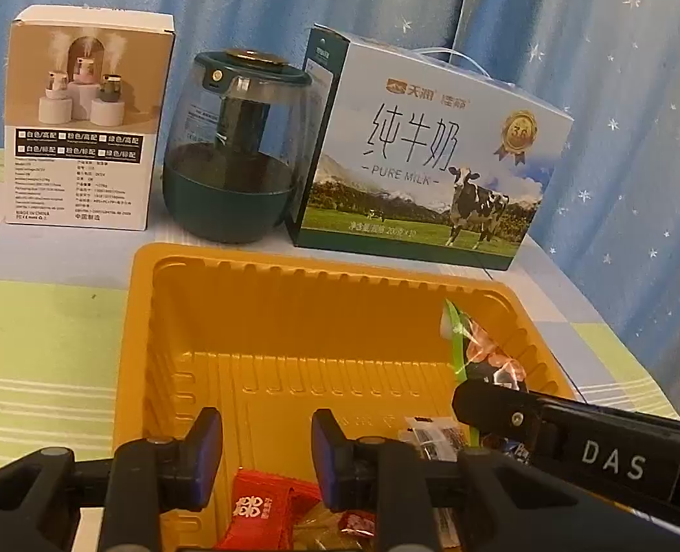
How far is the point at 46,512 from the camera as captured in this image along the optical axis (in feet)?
0.20

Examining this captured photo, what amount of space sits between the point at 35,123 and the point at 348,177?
0.28m

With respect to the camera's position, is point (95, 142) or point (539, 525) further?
point (95, 142)

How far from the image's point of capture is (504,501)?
0.07 m

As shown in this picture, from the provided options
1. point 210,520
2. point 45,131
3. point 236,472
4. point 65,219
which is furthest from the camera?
point 65,219

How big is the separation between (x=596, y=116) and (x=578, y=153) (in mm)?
70

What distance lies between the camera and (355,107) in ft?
1.33

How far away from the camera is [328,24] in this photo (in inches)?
25.53

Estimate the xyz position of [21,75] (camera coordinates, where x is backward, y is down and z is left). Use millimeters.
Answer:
(-293, -163, 241)

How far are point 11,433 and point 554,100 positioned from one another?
2.506ft

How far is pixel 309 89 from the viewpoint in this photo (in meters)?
0.40

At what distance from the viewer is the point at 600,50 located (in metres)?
0.61

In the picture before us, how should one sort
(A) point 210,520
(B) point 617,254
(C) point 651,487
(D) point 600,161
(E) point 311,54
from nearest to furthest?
(C) point 651,487
(A) point 210,520
(E) point 311,54
(D) point 600,161
(B) point 617,254

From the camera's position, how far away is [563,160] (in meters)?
0.71

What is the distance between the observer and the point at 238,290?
29.0cm

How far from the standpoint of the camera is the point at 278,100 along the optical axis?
0.38m

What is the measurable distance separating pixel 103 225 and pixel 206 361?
186 mm

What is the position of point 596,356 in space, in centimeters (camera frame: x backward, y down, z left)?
(-47.5, 8.3, -28.6)

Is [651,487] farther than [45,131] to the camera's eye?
No

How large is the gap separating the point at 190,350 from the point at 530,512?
26.4 centimetres

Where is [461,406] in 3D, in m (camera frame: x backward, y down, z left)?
(-0.199, 0.055, -0.053)

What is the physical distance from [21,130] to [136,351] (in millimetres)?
251

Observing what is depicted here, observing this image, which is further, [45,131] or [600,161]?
[600,161]
